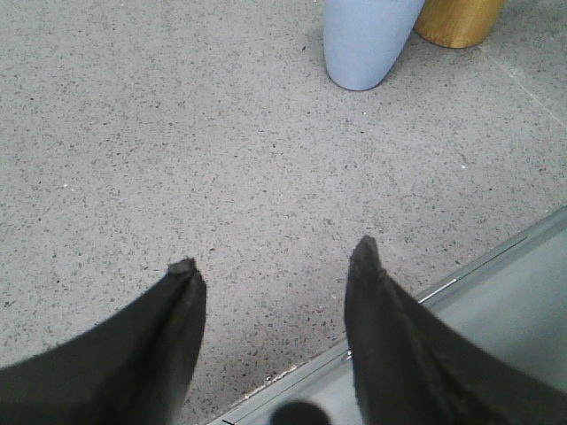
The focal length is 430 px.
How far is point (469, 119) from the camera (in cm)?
38.2
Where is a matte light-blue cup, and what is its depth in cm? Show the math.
Location: (365, 31)
Endpoints: (323, 45), (403, 45)
Apparent size = 403 - 323 = 80 px
Real size ~ 6.5 cm
Distance = focal length * real size / apparent size = 430 * 6.5 / 80 = 34.9 cm
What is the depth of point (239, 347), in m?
0.282
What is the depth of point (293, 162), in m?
0.355
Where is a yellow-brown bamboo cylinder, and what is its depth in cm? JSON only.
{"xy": [447, 22], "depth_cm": 40.4}
